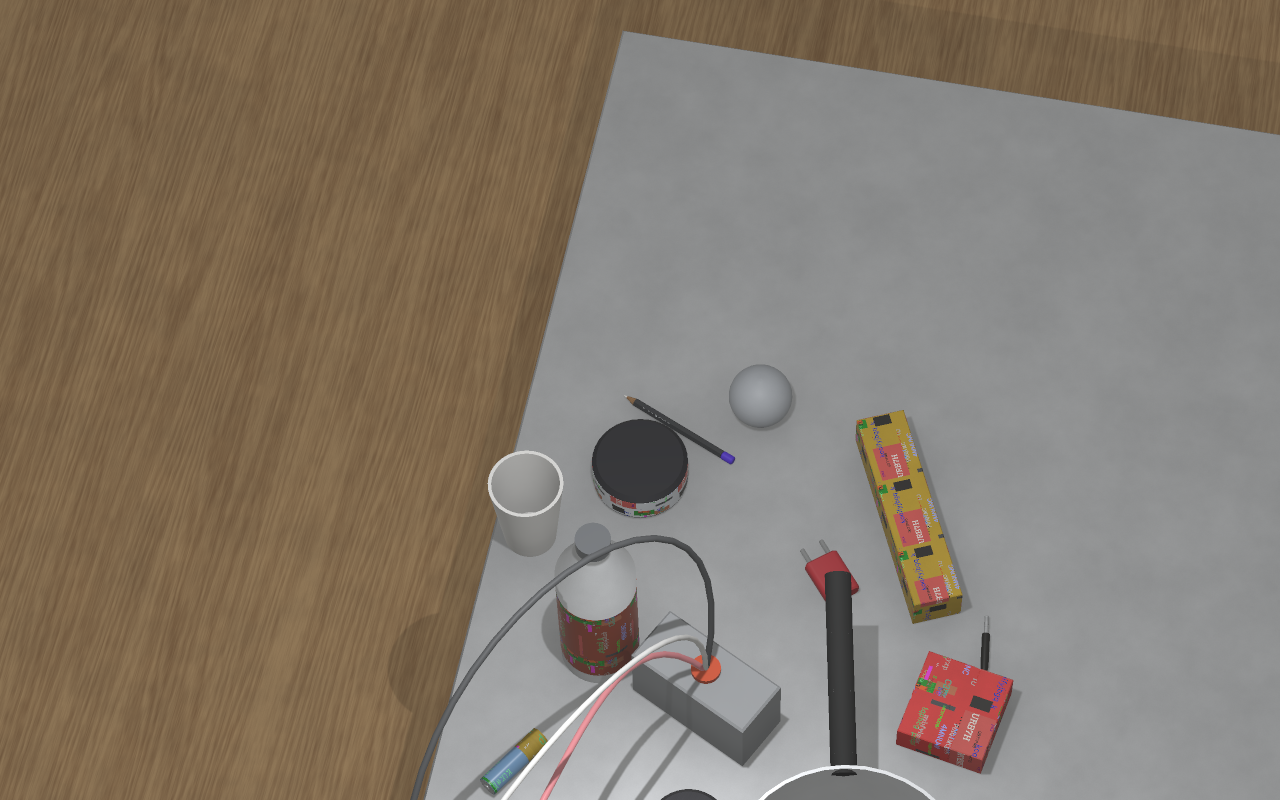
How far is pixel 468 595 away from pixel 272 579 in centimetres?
21.7

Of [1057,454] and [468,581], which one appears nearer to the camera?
[1057,454]

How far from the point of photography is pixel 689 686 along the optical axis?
317.9cm

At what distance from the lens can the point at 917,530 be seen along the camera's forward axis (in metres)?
3.287

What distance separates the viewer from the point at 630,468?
332.7 centimetres

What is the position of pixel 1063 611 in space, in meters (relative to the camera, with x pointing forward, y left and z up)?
(3.286, -0.368, -0.184)

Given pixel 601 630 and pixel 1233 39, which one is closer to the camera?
pixel 601 630

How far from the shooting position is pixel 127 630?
4.125m

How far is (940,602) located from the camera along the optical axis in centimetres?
325.9

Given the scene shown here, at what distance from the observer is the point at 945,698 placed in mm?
3215

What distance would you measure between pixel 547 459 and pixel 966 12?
1429 mm

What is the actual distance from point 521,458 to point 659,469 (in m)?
0.130

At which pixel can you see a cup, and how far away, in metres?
[527, 500], 3.328 metres

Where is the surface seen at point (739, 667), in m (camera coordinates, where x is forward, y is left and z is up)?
(3.187, -0.084, -0.226)

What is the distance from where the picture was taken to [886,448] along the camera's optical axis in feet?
10.922

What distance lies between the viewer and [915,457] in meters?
3.324

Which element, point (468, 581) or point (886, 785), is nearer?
point (886, 785)

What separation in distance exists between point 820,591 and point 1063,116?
557 mm
